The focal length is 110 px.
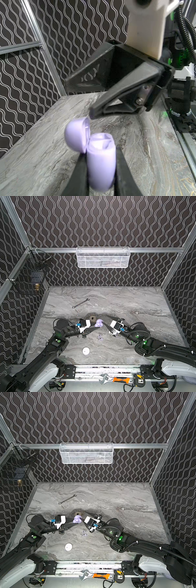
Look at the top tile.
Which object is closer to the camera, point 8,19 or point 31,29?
point 8,19

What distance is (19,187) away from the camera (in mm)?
380

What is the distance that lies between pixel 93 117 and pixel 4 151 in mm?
680

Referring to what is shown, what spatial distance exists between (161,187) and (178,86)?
28.3 cm

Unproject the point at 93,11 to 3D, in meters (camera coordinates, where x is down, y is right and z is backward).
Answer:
(-0.459, -0.026, -0.598)

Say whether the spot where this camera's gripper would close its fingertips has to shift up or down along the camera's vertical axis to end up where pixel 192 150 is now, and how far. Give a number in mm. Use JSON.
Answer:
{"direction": "down", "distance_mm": 99}

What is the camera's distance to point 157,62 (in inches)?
4.90

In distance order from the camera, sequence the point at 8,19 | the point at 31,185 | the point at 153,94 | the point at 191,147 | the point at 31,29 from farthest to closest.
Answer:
the point at 31,29
the point at 8,19
the point at 31,185
the point at 191,147
the point at 153,94

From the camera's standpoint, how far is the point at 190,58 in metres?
0.20

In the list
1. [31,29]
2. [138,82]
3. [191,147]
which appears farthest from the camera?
[31,29]

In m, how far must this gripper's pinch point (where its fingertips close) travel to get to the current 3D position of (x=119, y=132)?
0.38

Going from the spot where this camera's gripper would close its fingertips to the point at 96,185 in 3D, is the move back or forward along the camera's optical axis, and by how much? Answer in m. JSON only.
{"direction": "back", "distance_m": 0.026}

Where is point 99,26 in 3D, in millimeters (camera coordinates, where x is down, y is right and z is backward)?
(-397, 12, -627)

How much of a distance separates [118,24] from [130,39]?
556mm

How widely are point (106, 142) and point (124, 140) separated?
1.201ft

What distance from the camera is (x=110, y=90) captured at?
0.10 metres

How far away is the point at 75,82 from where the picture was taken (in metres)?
0.12

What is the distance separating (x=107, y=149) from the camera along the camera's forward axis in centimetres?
7.4

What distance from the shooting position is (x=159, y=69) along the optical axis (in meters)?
0.11

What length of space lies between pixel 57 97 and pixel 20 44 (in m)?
0.43

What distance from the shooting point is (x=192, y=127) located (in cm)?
36.8

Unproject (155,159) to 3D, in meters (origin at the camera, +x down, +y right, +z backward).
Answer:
(0.173, 0.172, -0.331)

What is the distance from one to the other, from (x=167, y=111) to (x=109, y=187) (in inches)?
19.78

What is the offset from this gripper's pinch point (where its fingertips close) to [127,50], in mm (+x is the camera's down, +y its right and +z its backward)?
(-102, 34, -38)

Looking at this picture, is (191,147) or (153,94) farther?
(191,147)

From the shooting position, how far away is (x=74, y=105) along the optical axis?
29.22 inches
